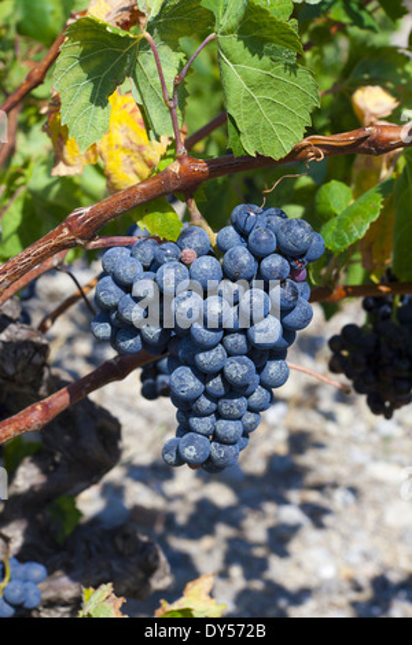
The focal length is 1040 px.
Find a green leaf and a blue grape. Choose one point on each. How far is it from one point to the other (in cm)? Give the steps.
Green leaf: at (92, 76), depth ≈ 51.5 cm
Blue grape: at (294, 238), depth ≈ 46.1 cm
Gap in the image plane ≈ 12.7 cm
Depth gap = 51.5 − 46.1 = 5.4 cm
Distance = √(gap in the image plane² + depth gap²) = √(12.7² + 5.4²) = 13.8 cm
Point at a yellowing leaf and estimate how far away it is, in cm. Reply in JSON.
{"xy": [128, 146], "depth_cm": 57.8}
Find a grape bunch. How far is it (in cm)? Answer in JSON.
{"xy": [213, 323], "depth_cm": 46.1}
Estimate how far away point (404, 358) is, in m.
0.663
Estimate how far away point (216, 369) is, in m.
0.473
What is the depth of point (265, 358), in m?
0.486
